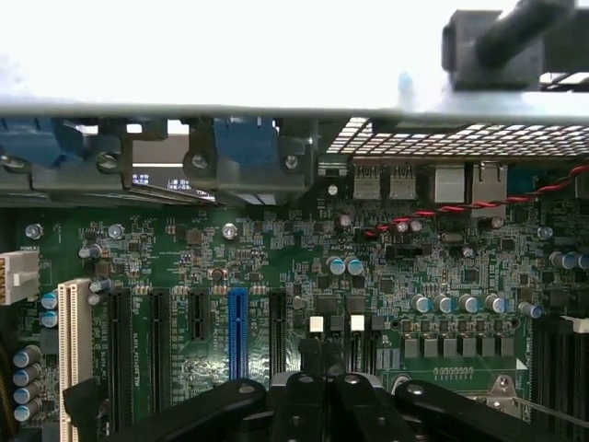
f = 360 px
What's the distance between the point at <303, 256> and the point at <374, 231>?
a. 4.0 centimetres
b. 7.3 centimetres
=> a
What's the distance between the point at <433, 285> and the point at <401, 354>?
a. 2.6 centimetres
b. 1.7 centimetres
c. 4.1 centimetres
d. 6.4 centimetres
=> c
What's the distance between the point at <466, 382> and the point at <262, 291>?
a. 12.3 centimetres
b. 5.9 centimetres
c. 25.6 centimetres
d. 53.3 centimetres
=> a
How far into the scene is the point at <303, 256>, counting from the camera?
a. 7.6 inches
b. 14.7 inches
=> a
